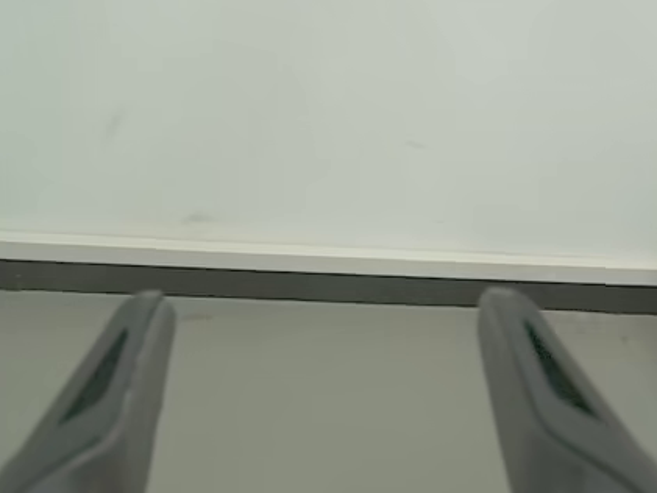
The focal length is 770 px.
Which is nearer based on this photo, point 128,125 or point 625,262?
point 128,125

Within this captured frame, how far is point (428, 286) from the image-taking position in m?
0.830

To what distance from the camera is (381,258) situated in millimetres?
795

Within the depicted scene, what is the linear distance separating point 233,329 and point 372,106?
266 millimetres

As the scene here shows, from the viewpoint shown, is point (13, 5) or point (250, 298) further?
point (250, 298)

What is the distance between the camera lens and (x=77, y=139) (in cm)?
69.5

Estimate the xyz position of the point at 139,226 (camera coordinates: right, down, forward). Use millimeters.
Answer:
(-189, -20, 758)

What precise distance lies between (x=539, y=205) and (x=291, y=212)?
0.253m

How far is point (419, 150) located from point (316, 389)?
249 millimetres

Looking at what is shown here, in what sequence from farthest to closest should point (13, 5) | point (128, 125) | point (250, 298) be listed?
1. point (250, 298)
2. point (128, 125)
3. point (13, 5)

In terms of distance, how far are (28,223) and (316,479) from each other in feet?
1.228

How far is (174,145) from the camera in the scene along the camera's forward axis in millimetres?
707

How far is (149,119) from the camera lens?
687 millimetres

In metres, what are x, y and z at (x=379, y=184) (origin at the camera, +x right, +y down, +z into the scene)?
(0.051, -0.061, 0.753)

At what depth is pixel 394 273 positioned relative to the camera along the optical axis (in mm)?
802

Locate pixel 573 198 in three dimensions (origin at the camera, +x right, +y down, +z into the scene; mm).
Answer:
(250, -48, 781)

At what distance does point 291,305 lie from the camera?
0.820 meters

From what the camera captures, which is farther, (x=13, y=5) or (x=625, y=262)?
(x=625, y=262)

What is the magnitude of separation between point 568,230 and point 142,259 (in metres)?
0.443

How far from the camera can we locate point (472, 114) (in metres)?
0.714

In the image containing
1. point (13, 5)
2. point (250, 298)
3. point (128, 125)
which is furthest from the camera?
point (250, 298)

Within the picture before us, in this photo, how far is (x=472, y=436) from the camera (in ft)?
2.320

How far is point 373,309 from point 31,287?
0.363 metres
